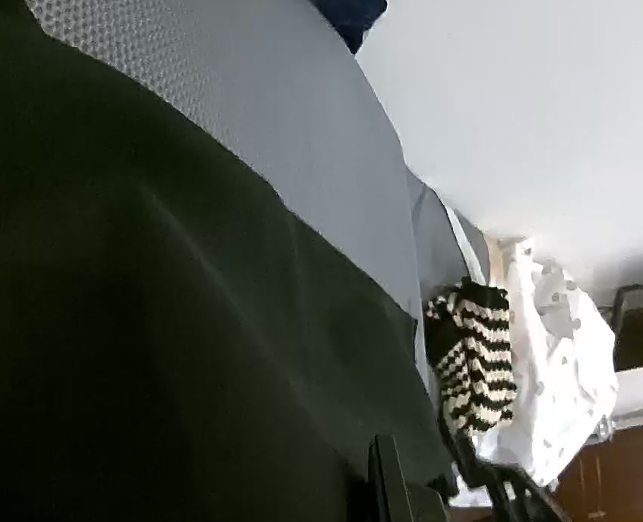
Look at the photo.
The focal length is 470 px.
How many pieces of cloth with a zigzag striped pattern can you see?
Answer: Just one.
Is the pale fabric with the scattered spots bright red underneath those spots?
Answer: No, the spotted fabric is white.
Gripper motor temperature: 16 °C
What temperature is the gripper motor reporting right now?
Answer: The gripper motor is reporting 16 °C.
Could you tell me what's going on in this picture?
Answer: A large dark green fabric fills much of the view beside a grey surface, with a striped cloth and a spotted white cloth off to the right against a pale background.
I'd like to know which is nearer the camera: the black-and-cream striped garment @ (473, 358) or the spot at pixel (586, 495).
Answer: the black-and-cream striped garment @ (473, 358)
